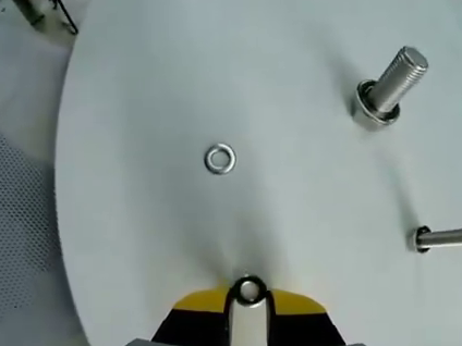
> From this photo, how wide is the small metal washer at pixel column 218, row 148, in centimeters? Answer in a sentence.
The span of the small metal washer at pixel column 218, row 148 from edge to edge is 1.8 centimetres.
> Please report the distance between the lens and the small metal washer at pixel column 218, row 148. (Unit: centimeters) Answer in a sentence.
The distance between the lens and the small metal washer at pixel column 218, row 148 is 13.7 centimetres.
